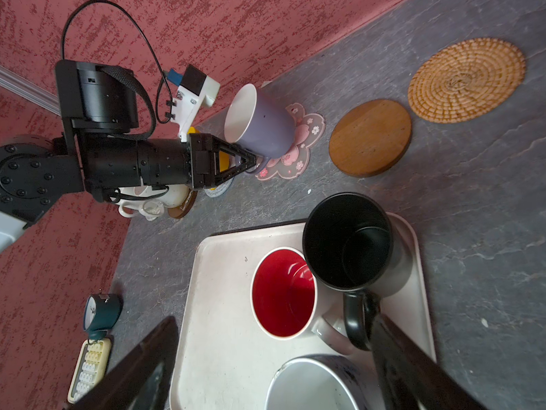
(1) Approaching the black mug @ (347, 241) to sweep it apart from the purple mug @ (263, 123): come at it from the left or right, in camera terms?
A) right B) left
Solution: B
(2) Which side of the frame, right or left, would you cut away to lose the purple mug @ (263, 123) while keeping the black mug @ (347, 241)?
A) right B) left
Solution: B
